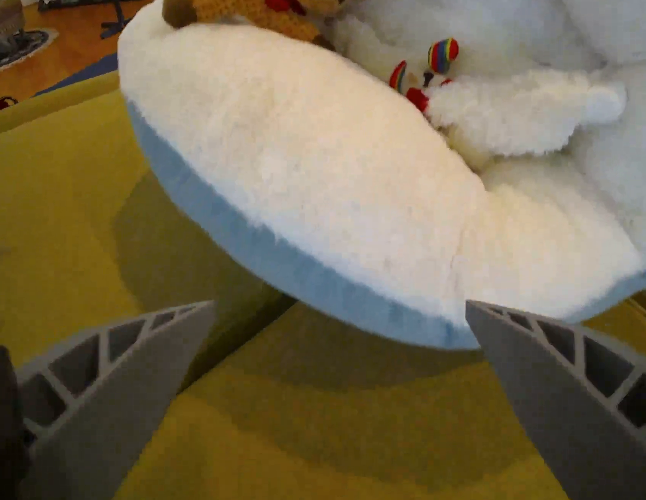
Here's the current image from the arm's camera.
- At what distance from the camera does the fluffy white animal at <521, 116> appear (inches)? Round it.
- 9 in
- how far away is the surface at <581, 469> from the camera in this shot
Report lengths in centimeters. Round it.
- 6 cm
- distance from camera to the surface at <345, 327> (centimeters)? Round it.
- 33 cm
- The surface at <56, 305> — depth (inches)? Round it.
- 13 in
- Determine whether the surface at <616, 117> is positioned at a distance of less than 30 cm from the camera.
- Yes
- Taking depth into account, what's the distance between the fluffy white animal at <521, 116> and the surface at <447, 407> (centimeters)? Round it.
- 22 cm
